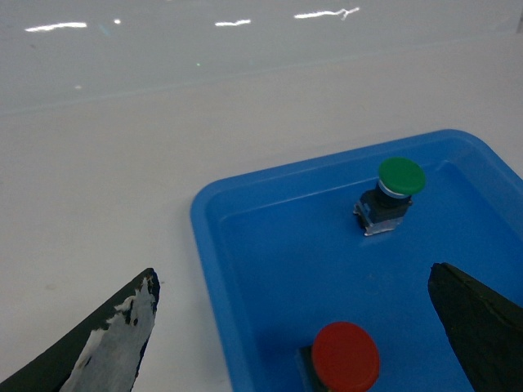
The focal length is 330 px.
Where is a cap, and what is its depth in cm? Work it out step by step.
Position in the image: (346, 356)
Edge pixels: (311, 356), (379, 356)
Apparent size = 379 - 311 = 68 px
True size ≈ 3.9 cm
Depth = focal length * true size / apparent size = 330 * 3.9 / 68 = 18.9 cm
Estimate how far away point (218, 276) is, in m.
0.26
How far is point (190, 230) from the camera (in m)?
0.31
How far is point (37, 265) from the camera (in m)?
0.29
